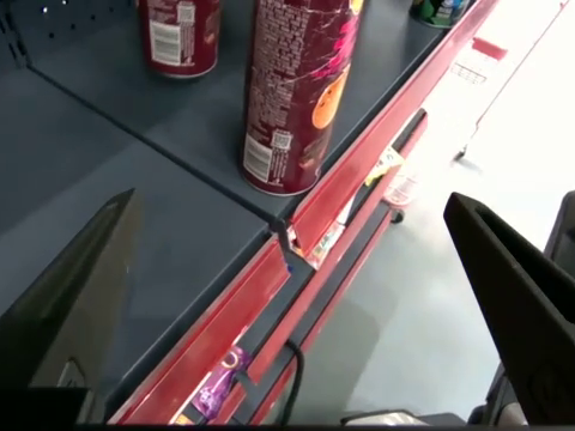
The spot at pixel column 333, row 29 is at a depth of 22 cm.
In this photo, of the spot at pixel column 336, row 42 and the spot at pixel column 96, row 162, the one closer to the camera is the spot at pixel column 336, row 42.
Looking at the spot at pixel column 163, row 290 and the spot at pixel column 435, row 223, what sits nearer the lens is the spot at pixel column 163, row 290.
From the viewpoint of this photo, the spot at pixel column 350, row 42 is 24 cm away.
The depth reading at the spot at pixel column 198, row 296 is 25 cm.
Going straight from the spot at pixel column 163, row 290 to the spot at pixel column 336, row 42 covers 18 cm.
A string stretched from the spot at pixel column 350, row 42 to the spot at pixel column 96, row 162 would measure 21 cm.
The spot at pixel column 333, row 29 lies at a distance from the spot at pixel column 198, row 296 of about 18 cm.
